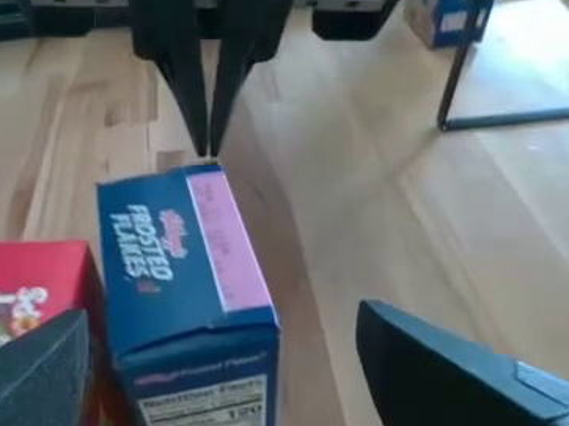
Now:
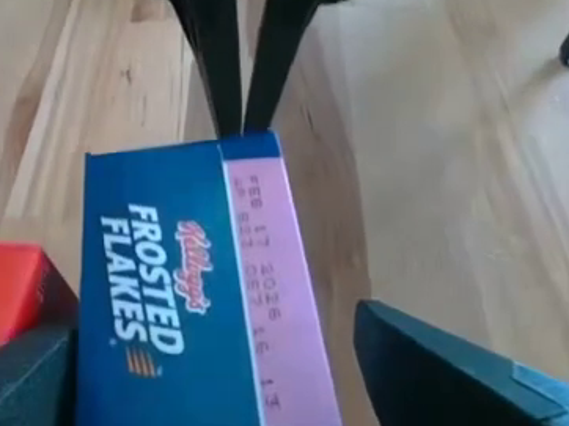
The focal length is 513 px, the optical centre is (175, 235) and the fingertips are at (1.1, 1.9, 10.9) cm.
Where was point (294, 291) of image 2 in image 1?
[238, 240]
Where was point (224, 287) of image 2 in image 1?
[194, 243]
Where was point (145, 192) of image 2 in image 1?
[139, 200]
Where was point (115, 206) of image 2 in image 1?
[119, 207]
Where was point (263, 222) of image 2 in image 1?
[215, 207]
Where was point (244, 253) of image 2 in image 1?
[205, 225]
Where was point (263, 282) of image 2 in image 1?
[218, 237]
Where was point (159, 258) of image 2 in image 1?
[151, 232]
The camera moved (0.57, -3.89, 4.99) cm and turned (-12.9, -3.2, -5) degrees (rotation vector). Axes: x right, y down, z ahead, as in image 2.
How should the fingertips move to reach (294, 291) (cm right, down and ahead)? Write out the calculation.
In image 1: (238, 240)
Lens distortion: small
Without the rotation = (238, 240) rotated by (12.9, 3.2, 5) degrees = (274, 129)
Disparity in y = 129 - 291 = -162 px
Pixels from centre = 129 - 235 = -106 px
Depth = (focal length * move down - pixels from centre * move ahead) / disparity = (513 * (-3.89) - (-106) * 4.99) / (-162) = (-1995.57 - (-528.94)) / (-162) = -1466.63 / (-162) = 9.1 cm
Right of the camera = (x - centre x) * depth / focal length = (294 - 175) * 9.1 / 513 = 2.1 cm
Down from the camera = (y - centre y) * depth / focal length = (291 - 235) * 9.1 / 513 = 1.0 cm
From the fingertips = (right, down, depth) - fingertips = (2.1, 1.0, 9.1) - (1.1, 1.9, 10.9) = (1.0, -0.9, -1.8) cm
Between the fingers? maybe
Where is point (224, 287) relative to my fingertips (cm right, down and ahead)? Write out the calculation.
In image 1: (194, 243)
Lens distortion: small
Without the rotation = (194, 243) rotated by (12.9, 3.2, 5) degrees = (228, 129)
Disparity in y = 129 - 287 = -158 px
Pixels from centre = 129 - 235 = -106 px
Depth = (focal length * move down - pixels from centre * move ahead) / disparity = (513 * (-3.89) - (-106) * 4.99) / (-158) = (-1995.57 - (-528.94)) / (-158) = -1466.63 / (-158) = 9.3 cm
Right of the camera = (x - centre x) * depth / focal length = (224 - 175) * 9.3 / 513 = 0.9 cm
Down from the camera = (y - centre y) * depth / focal length = (287 - 235) * 9.3 / 513 = 0.9 cm
From the fingertips = (right, down, depth) - fingertips = (0.9, 0.9, 9.3) - (1.1, 1.9, 10.9) = (-0.2, -1.0, -1.6) cm
Between the fingers? maybe
